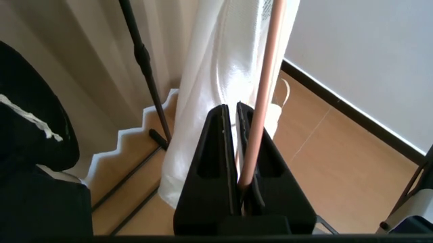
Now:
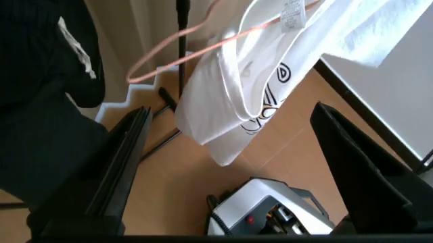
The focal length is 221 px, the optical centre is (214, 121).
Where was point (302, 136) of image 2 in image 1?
[302, 155]
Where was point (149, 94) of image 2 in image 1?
[140, 137]
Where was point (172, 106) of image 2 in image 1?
[164, 147]
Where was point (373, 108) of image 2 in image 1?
[369, 113]
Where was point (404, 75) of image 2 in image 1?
[390, 77]
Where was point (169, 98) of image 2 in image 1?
[160, 139]
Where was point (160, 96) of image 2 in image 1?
[151, 138]
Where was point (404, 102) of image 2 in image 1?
[398, 103]
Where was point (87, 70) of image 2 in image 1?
[48, 136]
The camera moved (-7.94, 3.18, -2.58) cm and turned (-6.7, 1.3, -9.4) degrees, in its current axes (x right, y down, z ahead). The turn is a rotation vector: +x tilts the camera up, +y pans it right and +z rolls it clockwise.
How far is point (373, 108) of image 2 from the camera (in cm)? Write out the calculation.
Match in image 1: (369, 113)
Lens distortion: small
Without the rotation = (369, 113) rotated by (6.7, -1.3, 9.4) degrees = (364, 112)
Parallax in x = 364 − 373 = -9 px, too small to triangulate
Depth ≈ 133.9 cm
